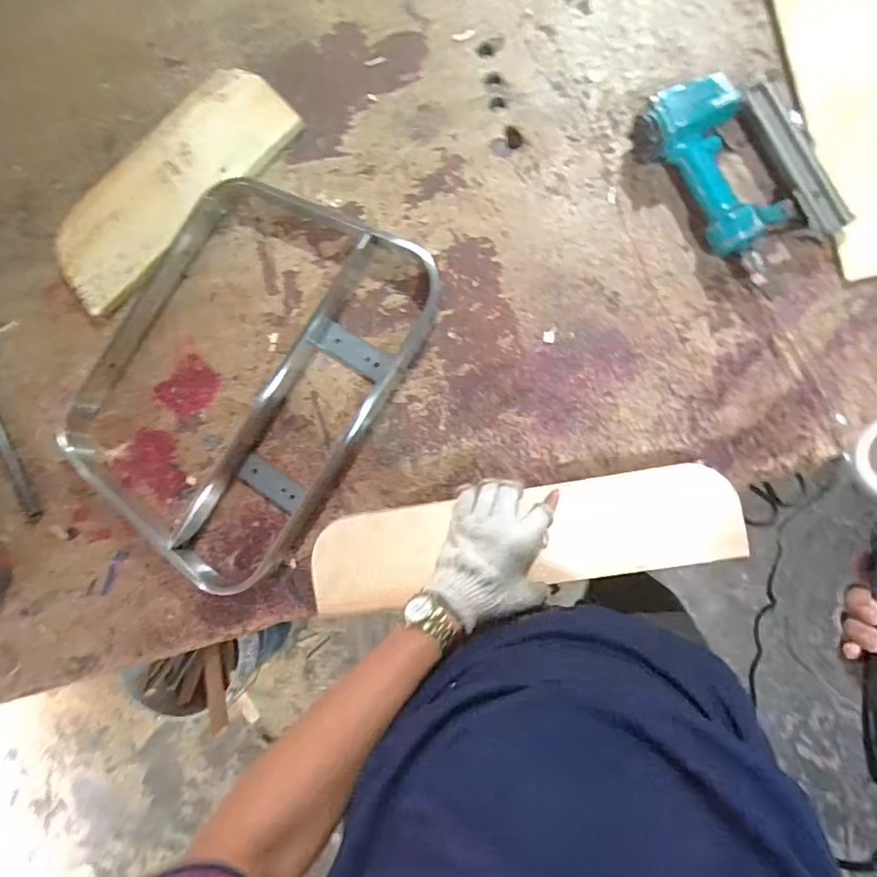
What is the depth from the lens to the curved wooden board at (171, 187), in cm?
70.2
